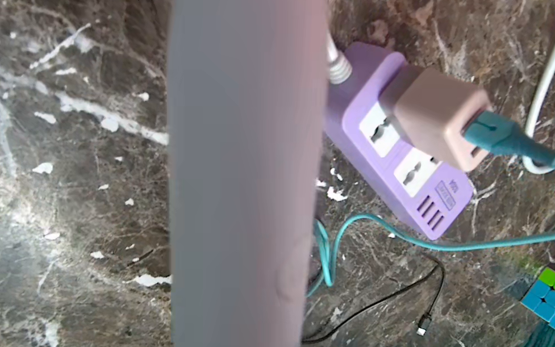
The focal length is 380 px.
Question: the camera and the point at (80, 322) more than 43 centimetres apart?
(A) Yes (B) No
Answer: B

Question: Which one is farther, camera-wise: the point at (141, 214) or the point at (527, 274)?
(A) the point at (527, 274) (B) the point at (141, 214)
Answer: A

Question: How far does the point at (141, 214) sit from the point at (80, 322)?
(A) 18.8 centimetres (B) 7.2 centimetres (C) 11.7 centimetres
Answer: B

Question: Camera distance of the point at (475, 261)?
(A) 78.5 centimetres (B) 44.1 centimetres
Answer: B

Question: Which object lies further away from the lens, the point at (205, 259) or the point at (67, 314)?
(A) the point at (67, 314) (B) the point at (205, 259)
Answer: A

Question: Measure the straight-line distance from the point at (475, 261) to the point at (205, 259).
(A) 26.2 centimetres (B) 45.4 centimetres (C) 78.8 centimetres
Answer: B

